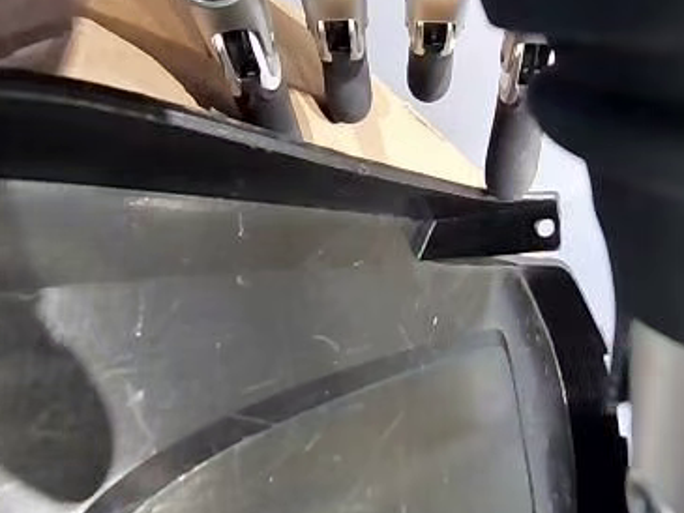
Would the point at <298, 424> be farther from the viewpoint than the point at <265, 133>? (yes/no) yes
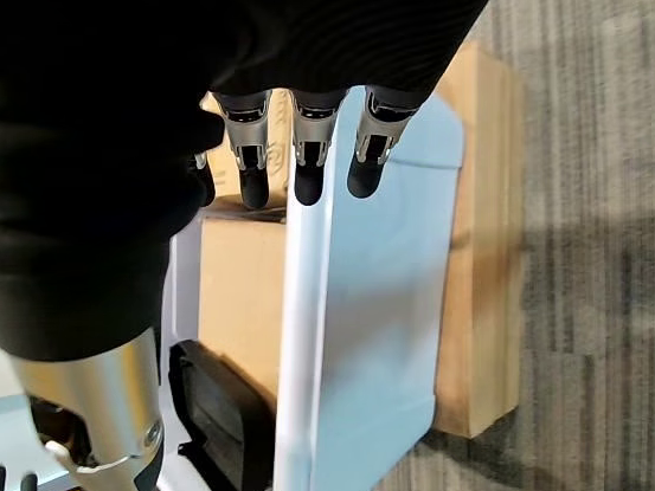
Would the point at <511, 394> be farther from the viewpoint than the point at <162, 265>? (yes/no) yes
